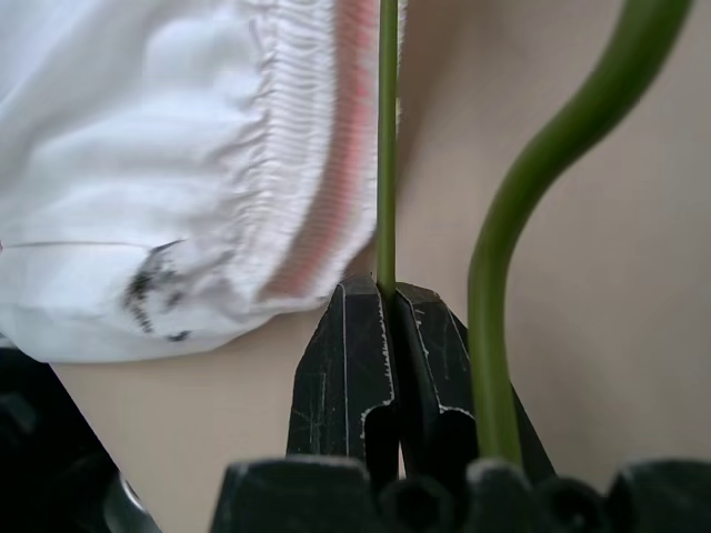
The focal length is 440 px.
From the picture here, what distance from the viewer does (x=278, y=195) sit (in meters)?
0.170

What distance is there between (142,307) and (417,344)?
0.480 feet

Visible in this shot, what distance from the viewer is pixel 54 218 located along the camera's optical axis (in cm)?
22.7

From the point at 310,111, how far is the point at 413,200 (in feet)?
0.168

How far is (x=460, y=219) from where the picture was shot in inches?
5.98

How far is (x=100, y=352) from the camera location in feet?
0.649

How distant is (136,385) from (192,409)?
3.4 cm

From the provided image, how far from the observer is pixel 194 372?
0.186 meters

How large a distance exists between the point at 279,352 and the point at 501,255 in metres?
0.131

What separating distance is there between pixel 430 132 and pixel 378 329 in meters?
0.109

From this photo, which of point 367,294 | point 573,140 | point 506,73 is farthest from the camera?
point 506,73

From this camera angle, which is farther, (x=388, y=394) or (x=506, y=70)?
(x=506, y=70)

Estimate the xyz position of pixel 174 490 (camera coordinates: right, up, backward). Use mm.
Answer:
(-78, -97, -187)

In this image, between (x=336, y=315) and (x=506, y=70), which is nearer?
(x=336, y=315)

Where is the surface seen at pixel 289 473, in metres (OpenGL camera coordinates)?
(-0.007, -0.023, -0.048)

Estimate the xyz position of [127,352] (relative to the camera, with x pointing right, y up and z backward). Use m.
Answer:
(-0.100, -0.039, -0.191)

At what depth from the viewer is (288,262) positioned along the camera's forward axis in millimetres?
171

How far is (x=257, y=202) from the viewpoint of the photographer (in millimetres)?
173

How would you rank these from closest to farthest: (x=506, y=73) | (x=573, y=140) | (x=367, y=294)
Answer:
(x=573, y=140) < (x=367, y=294) < (x=506, y=73)

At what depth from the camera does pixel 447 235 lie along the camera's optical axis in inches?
6.02

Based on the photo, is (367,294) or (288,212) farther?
(288,212)

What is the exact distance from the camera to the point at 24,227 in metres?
0.238

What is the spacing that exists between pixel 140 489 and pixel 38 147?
0.185 metres
